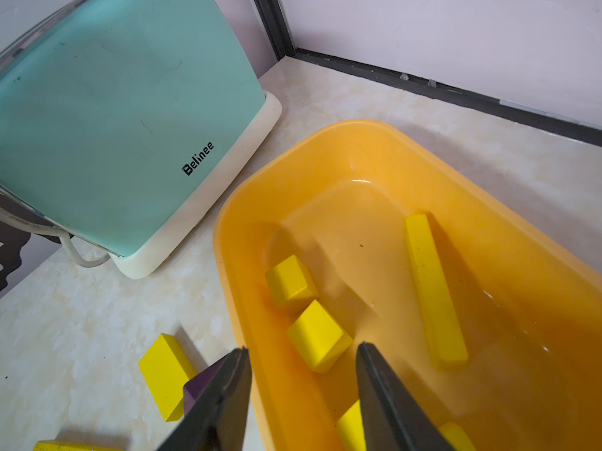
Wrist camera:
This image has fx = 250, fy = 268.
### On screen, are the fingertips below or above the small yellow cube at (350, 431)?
The fingertips appear above the small yellow cube at (350, 431) in the photo.

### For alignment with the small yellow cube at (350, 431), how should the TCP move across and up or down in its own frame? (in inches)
It's 1.0 inches right and 2.7 inches down.

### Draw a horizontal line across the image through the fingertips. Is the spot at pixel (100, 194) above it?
Yes.

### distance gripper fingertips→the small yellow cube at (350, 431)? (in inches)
2.9 inches in a straight line.

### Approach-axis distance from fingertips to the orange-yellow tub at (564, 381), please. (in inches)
0.9 inches in the pointing direction.

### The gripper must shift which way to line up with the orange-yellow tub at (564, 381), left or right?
For the orange-yellow tub at (564, 381), it's right.

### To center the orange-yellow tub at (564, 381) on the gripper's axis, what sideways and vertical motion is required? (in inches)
It's 5.5 inches right and 1.9 inches down in the gripper's frame.

